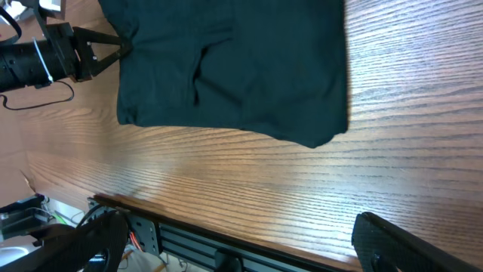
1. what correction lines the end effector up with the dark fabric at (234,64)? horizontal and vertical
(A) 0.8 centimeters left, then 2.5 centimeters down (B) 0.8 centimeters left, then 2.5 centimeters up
(B) 0.8 centimeters left, then 2.5 centimeters up
